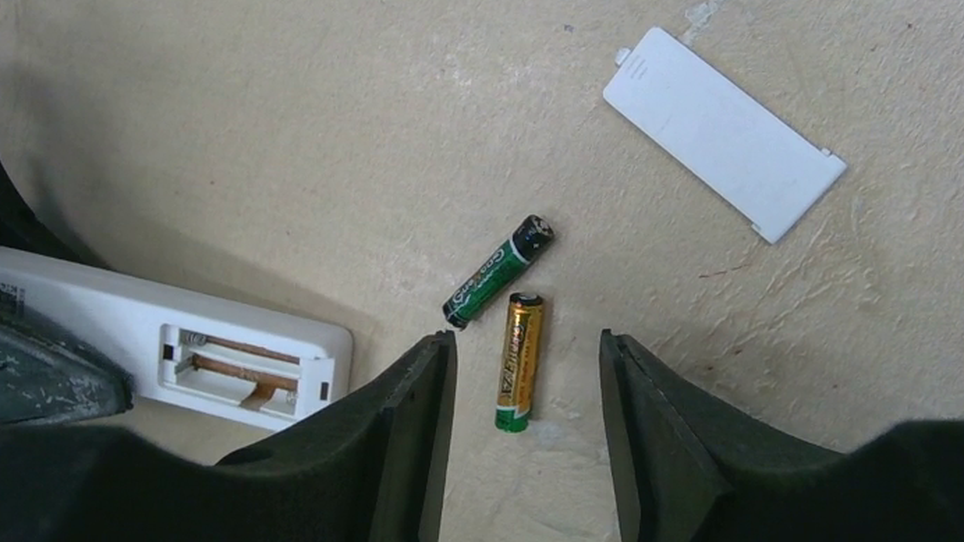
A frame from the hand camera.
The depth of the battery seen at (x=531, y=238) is 174 mm.
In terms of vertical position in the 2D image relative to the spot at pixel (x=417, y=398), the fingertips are further up.
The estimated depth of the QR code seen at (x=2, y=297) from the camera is 212 mm.
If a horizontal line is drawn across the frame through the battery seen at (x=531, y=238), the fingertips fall below it.
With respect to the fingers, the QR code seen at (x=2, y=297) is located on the left.
